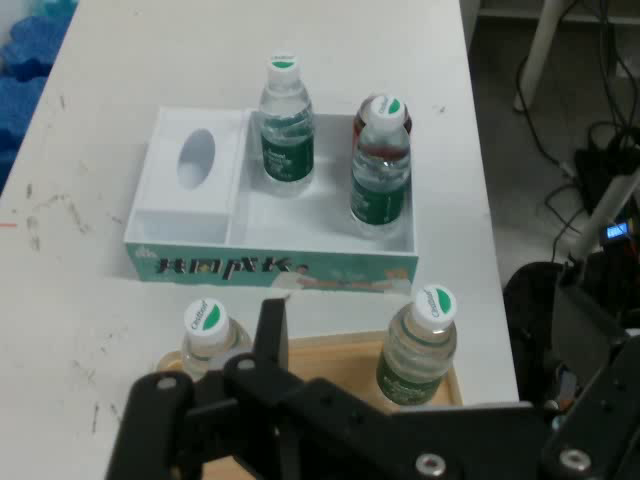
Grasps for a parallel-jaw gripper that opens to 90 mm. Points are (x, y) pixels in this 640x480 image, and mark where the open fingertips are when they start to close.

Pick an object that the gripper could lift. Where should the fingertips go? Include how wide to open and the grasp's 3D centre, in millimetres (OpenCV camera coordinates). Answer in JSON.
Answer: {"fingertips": [[255, 105], [318, 70]], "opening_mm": 81, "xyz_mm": [-34, -154, 616]}

